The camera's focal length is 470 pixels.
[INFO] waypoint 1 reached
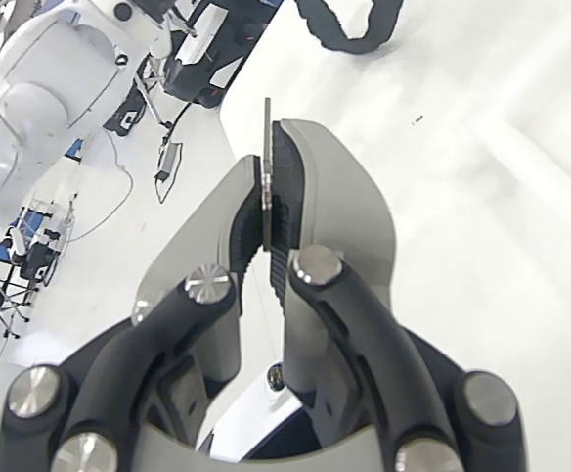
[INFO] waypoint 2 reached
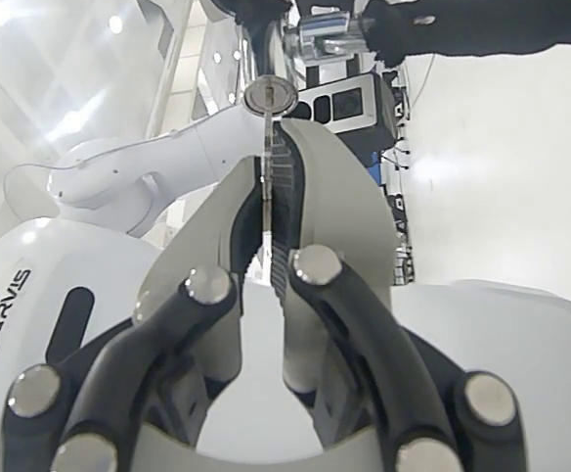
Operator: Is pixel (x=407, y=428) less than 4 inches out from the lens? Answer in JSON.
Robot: {"value": true}
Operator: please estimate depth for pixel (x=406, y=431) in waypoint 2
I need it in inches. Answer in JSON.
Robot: {"value_in": 2.7}
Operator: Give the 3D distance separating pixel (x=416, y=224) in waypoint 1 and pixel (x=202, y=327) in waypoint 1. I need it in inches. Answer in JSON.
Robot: {"value_in": 12.1}
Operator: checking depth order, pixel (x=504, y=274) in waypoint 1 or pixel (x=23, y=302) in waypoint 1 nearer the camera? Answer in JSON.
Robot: {"value": "pixel (x=504, y=274) in waypoint 1"}
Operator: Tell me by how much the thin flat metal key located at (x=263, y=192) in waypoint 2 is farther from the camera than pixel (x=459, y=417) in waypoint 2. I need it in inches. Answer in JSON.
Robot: {"value_in": 1.4}
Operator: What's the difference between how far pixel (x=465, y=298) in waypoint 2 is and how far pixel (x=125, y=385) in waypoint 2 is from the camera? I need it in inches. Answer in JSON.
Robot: {"value_in": 16.1}
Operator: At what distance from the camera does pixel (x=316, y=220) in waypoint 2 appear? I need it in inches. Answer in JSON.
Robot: {"value_in": 4.0}
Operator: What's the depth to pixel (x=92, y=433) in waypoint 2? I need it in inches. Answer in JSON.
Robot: {"value_in": 2.6}
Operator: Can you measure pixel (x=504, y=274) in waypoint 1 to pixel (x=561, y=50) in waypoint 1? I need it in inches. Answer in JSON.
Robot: {"value_in": 5.9}
